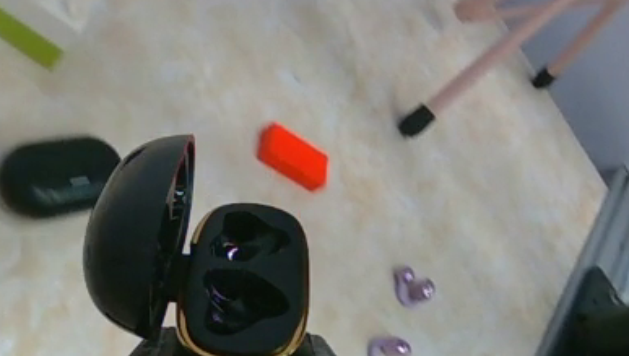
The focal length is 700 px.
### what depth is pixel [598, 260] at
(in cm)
75.6

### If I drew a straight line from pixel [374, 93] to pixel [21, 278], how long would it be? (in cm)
34.9

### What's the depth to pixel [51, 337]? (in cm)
31.5

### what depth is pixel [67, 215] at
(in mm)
339

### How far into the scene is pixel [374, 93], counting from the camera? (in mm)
590

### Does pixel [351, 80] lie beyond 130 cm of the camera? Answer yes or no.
no

